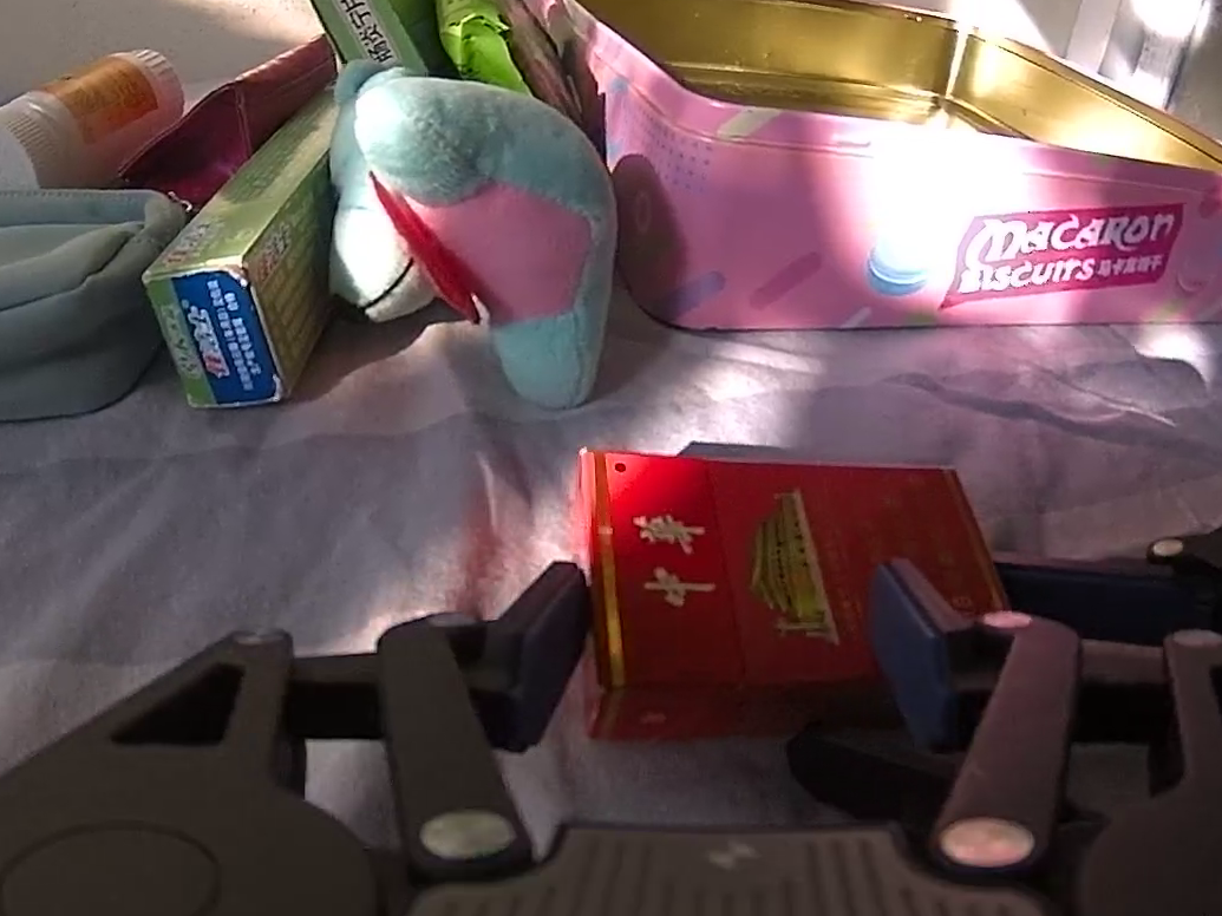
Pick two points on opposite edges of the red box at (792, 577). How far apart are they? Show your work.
Actual span ≈ 5.0 cm
Endpoints: (792, 464), (792, 730)
Apparent span = 730 - 464 = 266 px
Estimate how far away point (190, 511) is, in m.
0.169
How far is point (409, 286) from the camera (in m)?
0.220
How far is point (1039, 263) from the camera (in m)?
0.297
